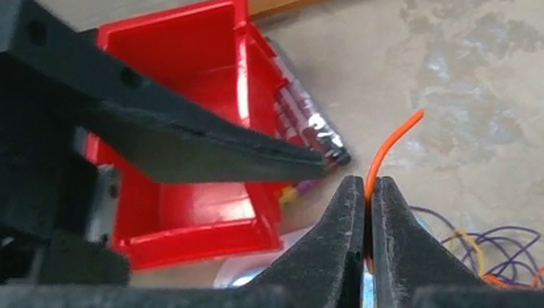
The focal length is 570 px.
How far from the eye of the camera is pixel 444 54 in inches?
17.87

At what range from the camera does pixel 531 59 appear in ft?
1.40

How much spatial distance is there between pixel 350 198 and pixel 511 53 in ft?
1.21

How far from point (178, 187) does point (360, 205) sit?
1.220ft

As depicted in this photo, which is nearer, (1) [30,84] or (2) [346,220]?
(2) [346,220]

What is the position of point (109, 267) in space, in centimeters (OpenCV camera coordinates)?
(-5.9, 4.2, 22.8)

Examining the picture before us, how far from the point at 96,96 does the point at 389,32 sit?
339mm

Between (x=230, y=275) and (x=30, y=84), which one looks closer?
(x=30, y=84)

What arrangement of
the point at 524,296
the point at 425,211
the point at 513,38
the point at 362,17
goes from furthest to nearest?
the point at 362,17 → the point at 513,38 → the point at 425,211 → the point at 524,296

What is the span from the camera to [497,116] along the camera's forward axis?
16.58 inches

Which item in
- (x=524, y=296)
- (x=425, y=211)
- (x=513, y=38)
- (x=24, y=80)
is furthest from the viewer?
(x=513, y=38)

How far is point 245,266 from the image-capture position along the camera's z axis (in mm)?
437

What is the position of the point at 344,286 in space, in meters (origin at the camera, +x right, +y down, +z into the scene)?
(0.010, 0.018, 0.079)

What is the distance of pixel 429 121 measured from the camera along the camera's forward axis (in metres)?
0.44

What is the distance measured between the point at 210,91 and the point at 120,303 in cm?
46.4

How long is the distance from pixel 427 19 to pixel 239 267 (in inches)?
10.01

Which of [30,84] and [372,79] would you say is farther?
[372,79]

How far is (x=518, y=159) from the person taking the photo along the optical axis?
404mm

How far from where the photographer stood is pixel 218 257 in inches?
16.31

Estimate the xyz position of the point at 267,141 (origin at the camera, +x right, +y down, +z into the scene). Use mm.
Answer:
(-1, -5, 216)

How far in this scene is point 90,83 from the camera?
0.618 feet

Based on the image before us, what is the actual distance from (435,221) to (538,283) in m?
0.08

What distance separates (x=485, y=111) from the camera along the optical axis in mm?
425
